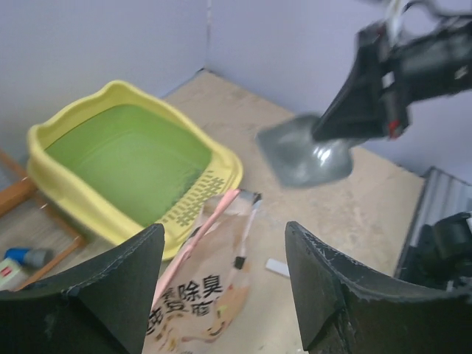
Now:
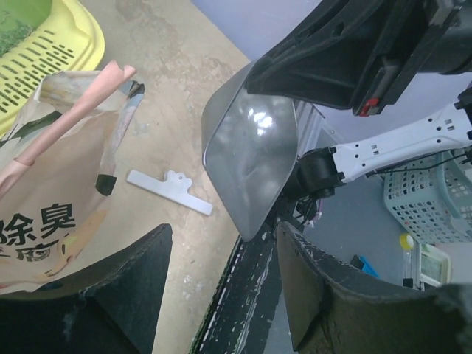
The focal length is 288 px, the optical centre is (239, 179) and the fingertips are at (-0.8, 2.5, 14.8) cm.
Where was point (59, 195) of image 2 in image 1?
[212, 269]
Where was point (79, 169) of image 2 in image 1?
[222, 252]
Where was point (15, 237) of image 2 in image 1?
[190, 295]
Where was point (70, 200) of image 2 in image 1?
[218, 273]
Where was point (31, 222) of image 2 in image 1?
[198, 286]
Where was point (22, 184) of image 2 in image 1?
[193, 260]
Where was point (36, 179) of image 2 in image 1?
[200, 259]
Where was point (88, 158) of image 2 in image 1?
[227, 245]
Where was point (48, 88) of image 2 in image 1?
[206, 206]
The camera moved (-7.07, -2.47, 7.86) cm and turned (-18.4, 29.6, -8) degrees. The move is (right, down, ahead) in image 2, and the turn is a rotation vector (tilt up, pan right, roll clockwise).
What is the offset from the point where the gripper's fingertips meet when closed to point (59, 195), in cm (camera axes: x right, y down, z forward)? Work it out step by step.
Match in image 1: (212, 269)
Lens distortion: small
With the camera's turn undone = (212, 269) rotated by (18.4, -29.6, 8) degrees = (34, 163)
Disparity in y = 163 - 195 = -32 px
Pixels from centre = 163 - 179 = -16 px
Depth = (focal length * move down - pixels from centre * move ahead) / disparity = (288 * (-2.47) - (-16) * 7.86) / (-32) = (-711.36 - (-125.76)) / (-32) = -585.6 / (-32) = 18.3 cm
Right of the camera ~ -11.6 cm
Down from the camera ~ 1.0 cm
From the fingertips = (right, down, depth) - fingertips = (-11.6, 1.0, 18.3) - (-0.8, 2.5, 14.8) = (-10.8, -1.5, 3.5) cm
Between the fingers? no
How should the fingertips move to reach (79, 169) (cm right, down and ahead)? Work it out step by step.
Match in image 1: (222, 252)
Lens distortion: small
With the camera's turn undone = (222, 252) rotated by (18.4, -29.6, 8) degrees = (49, 145)
Disparity in x = 49 - 79 = -30 px
Pixels from centre = 49 - 239 = -190 px
Depth = (focal length * move right - pixels from centre * move ahead) / disparity = (288 * (-7.07) - (-190) * 7.86) / (-30) = (-2036.16 - (-1493.4)) / (-30) = -542.76 / (-30) = 18.1 cm
Right of the camera = (x - centre x) * depth / focal length = (79 - 239) * 18.1 / 288 = -10.1 cm
Down from the camera = (y - centre y) * depth / focal length = (169 - 179) * 18.1 / 288 = -0.6 cm
From the fingertips = (right, down, depth) - fingertips = (-10.1, -0.6, 18.1) - (-0.8, 2.5, 14.8) = (-9.3, -3.1, 3.3) cm
Between the fingers? no
